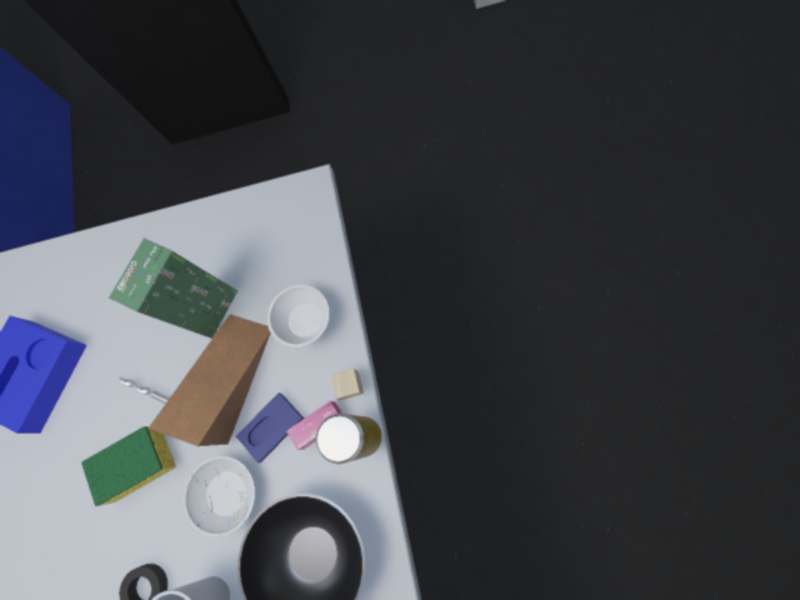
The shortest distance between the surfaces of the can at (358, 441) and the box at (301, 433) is 0.5 cm.
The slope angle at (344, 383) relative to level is 0 degrees.
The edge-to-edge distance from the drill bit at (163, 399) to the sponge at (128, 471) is 3.0 cm.
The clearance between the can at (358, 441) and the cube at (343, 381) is 2.8 cm.
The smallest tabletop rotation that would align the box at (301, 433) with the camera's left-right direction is 34 degrees.
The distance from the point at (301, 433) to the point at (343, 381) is 8.4 cm.
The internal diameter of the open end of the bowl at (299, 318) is 7.9 cm.
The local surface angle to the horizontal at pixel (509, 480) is 0 degrees.
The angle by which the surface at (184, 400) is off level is 25 degrees.
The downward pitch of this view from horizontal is 74 degrees.
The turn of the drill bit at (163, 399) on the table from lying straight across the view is 23 degrees.
